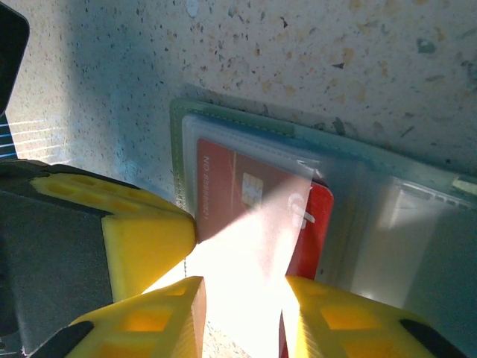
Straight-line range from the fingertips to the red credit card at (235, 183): 35 millimetres.
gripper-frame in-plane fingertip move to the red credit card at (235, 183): 3 millimetres to the left; 28 millimetres up.
